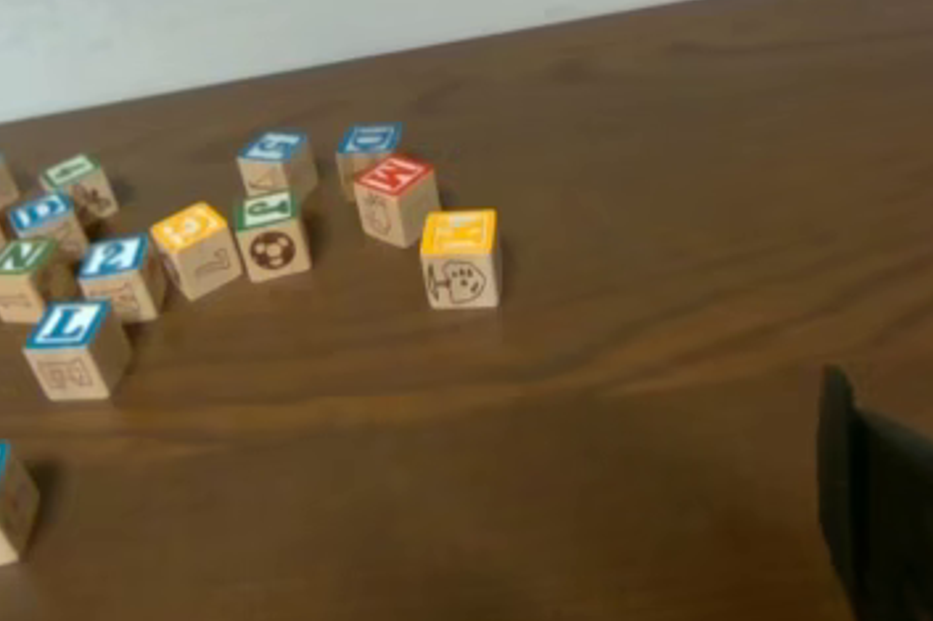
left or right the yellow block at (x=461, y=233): right
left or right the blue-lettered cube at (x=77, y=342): left
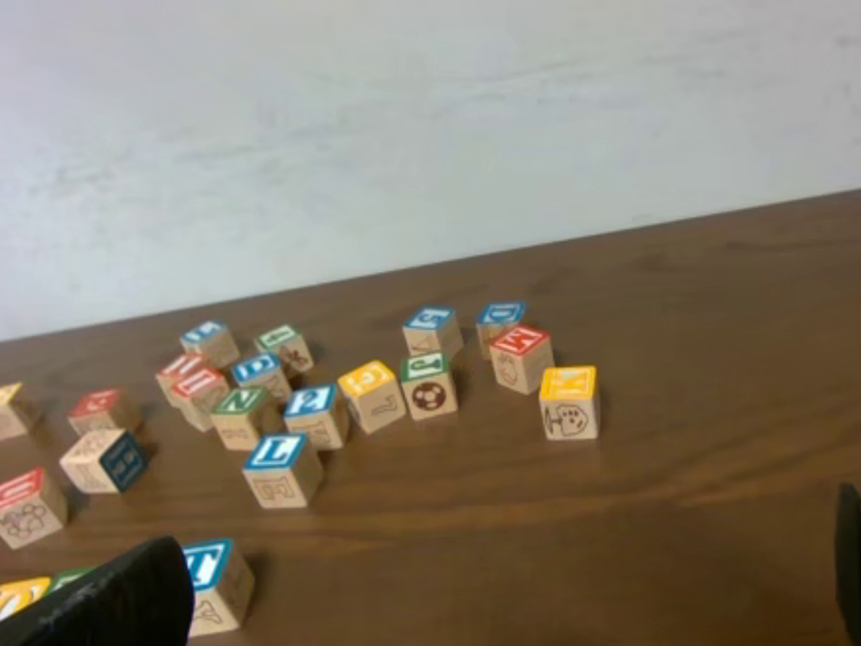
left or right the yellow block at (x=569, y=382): right
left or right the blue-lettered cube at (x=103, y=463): left
